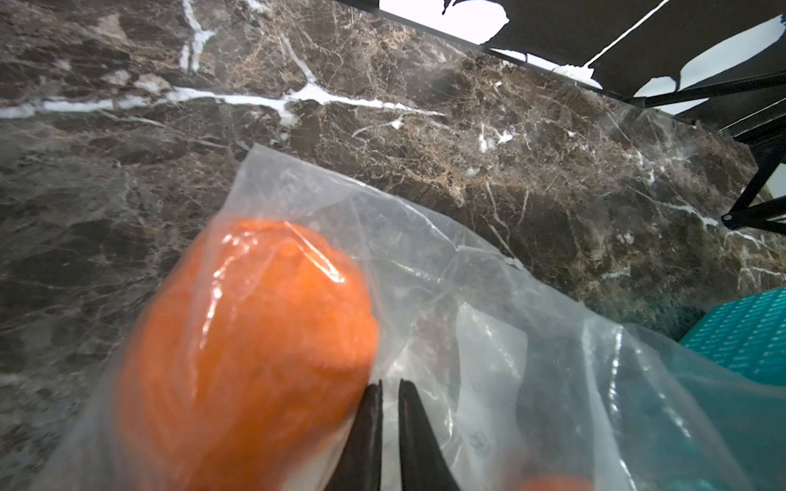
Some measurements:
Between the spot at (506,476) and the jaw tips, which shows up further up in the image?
In the image, the jaw tips appear further up.

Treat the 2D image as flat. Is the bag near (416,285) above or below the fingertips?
In the 2D image, the bag near (416,285) is above the fingertips.

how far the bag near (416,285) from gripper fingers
The bag near (416,285) is located 78 mm from the end effector's fingertips.

